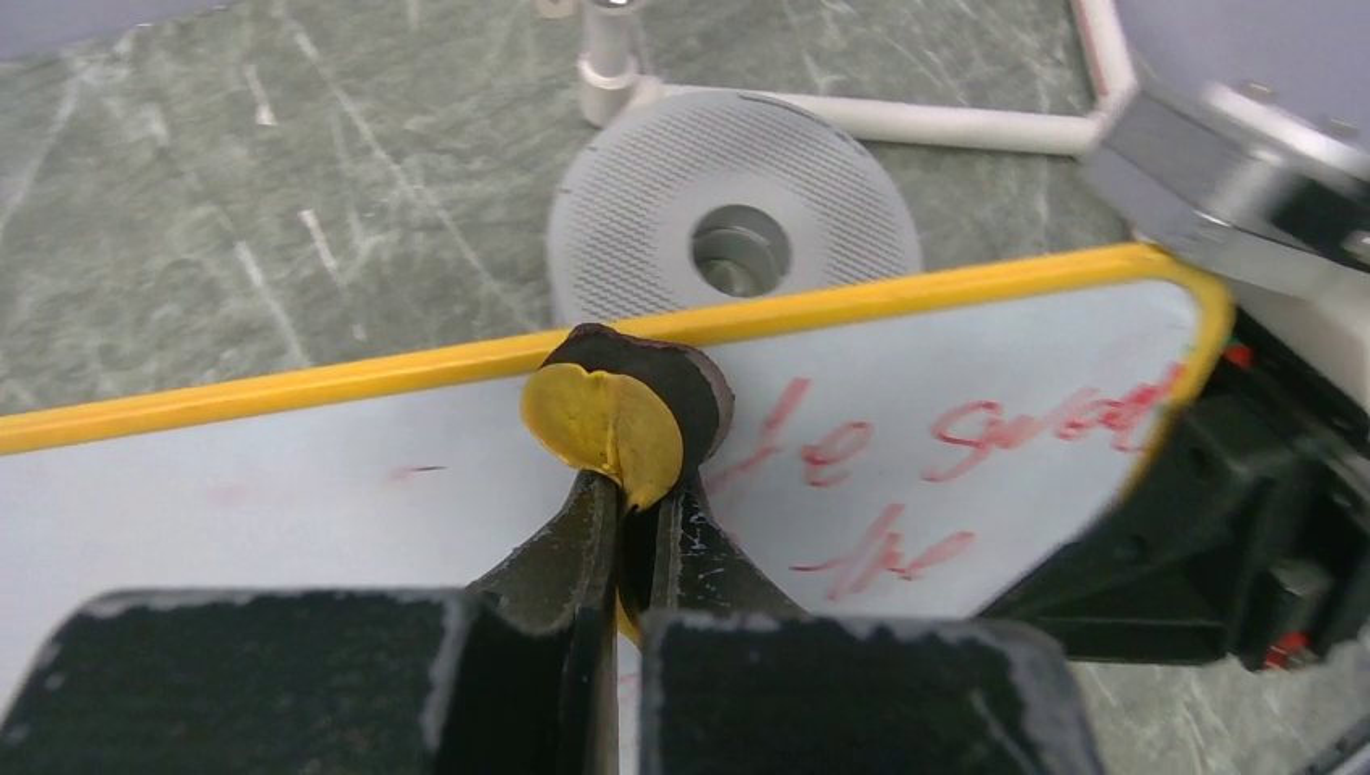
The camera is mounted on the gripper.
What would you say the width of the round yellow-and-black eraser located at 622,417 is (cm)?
roughly 3.2 cm
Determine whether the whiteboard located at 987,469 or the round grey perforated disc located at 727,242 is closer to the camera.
the whiteboard
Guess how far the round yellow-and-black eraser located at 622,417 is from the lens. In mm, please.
roughly 117 mm
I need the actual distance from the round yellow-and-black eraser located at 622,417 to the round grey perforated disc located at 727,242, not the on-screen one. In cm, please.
roughly 28.6 cm
